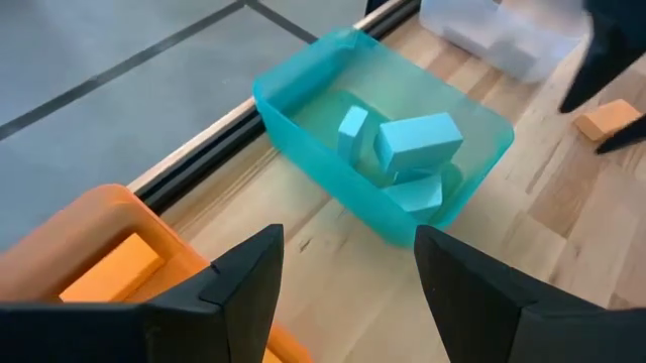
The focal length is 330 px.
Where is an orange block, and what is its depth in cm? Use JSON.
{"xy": [115, 276], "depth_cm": 22.6}
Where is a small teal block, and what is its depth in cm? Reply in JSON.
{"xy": [418, 141], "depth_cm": 24.8}
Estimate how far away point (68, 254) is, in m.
0.220
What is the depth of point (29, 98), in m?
1.396
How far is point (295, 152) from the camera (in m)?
0.282
